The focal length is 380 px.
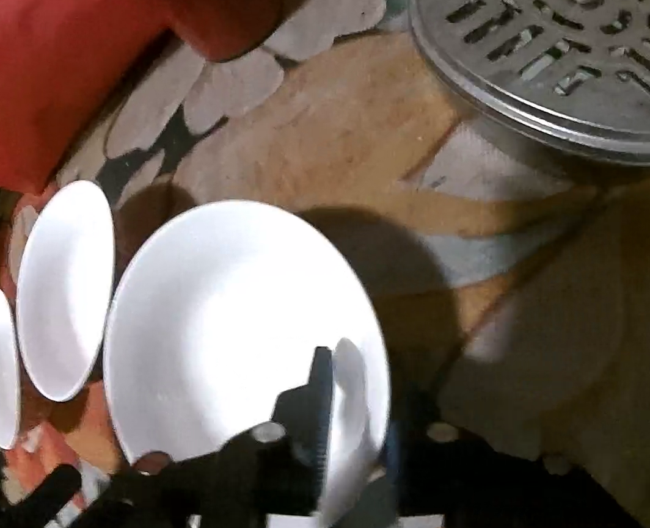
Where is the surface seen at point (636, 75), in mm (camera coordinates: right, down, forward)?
(101, -63, 79)

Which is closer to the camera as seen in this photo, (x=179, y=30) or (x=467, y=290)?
(x=467, y=290)

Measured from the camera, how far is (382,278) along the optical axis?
0.458ft

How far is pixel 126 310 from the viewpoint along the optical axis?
0.424 ft

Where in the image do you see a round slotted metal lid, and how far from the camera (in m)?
(571, 42), 0.090 m

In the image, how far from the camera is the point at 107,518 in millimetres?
50

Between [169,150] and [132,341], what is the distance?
0.402 feet

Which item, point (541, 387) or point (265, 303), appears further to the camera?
point (265, 303)

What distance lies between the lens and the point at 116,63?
21.5 cm

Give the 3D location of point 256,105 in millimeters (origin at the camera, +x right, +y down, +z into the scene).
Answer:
(-37, -83, 182)

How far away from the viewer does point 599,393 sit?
0.100 metres

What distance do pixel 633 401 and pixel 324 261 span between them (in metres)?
0.121

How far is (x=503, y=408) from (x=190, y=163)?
19.1cm

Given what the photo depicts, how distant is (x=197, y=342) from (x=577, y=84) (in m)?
0.167

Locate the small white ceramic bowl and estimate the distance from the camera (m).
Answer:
[235,323], 0.144 m

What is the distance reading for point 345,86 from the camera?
0.536ft

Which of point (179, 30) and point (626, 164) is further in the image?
point (179, 30)

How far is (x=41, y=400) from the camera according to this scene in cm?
18.1

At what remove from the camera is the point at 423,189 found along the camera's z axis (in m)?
0.140
